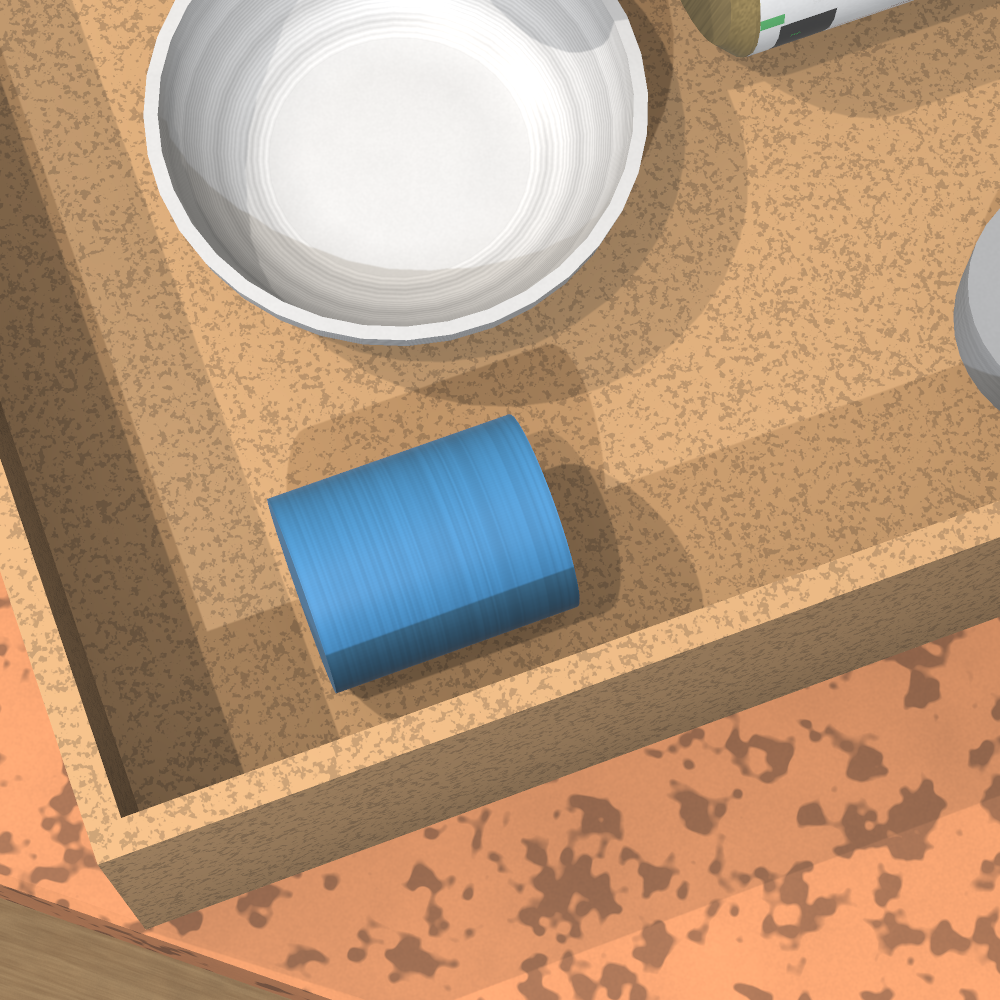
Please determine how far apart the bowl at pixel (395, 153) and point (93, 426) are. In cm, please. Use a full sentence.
The real-world distance between the bowl at pixel (395, 153) and point (93, 426) is approximately 8.9 cm.
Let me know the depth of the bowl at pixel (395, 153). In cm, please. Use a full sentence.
In camera coordinates, the bowl at pixel (395, 153) has a depth of 61.5 cm.
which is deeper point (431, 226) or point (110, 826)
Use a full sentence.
From the camera's viewpoint, the farther of point (431, 226) and point (110, 826) is point (431, 226).
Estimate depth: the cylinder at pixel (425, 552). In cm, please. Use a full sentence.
Looking through the camera, the cylinder at pixel (425, 552) is about 54.9 cm away.
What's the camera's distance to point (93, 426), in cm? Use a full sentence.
The depth of point (93, 426) is 60.0 cm.
